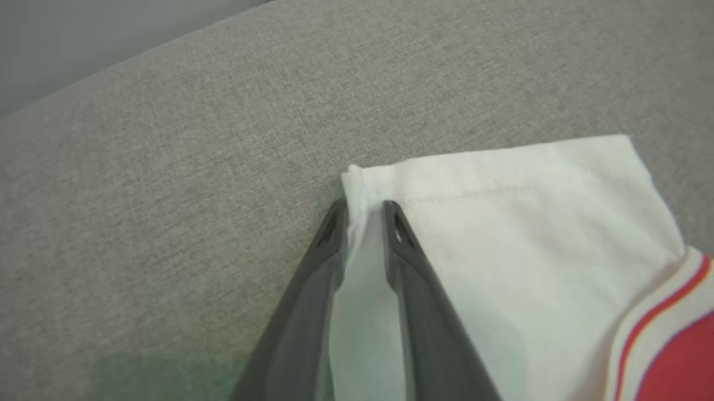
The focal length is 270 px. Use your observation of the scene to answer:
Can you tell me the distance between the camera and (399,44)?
12.3 cm

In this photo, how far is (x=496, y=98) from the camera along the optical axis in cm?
11.6

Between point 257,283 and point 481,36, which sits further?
point 481,36

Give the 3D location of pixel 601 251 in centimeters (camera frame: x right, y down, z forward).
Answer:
(9.4, 2.4, 10.1)

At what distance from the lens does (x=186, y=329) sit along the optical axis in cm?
8.7

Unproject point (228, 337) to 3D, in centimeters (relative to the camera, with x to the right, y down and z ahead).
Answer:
(-4.2, 4.9, 8.7)

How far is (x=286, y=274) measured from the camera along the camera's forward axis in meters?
0.09

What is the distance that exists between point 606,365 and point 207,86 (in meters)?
0.18

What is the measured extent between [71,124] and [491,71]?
181 mm

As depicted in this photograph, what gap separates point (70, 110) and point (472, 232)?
0.566ft

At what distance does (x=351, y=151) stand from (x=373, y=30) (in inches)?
2.48

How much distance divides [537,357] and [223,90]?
156 mm

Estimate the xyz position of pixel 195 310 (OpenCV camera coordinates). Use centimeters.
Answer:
(-5.4, 4.1, 8.8)

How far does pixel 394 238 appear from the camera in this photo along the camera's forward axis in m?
0.09

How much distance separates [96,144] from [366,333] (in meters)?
0.13

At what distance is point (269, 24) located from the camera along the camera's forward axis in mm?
125

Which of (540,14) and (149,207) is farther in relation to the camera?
(540,14)

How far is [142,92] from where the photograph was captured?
0.11m

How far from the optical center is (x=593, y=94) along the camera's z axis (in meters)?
0.12

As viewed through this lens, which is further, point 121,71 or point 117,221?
point 121,71

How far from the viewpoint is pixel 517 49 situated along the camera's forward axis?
12.5 cm
